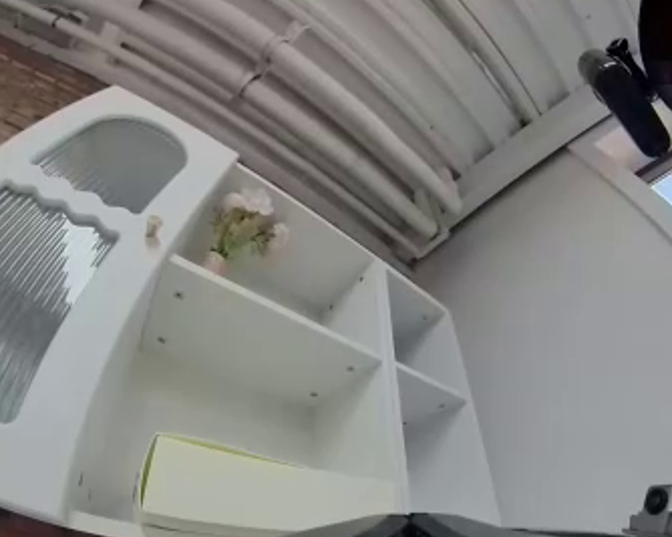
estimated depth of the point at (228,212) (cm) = 64.4
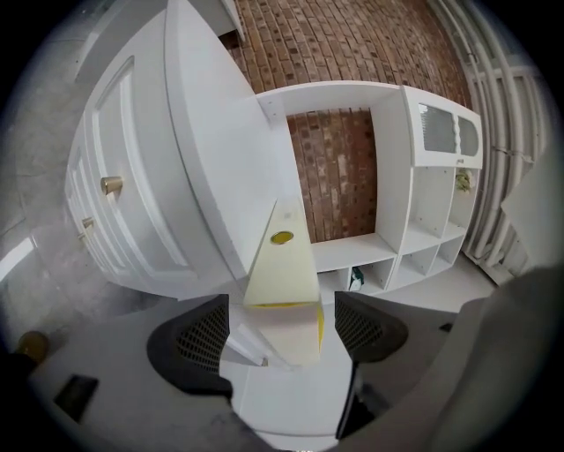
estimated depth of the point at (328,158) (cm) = 67.0
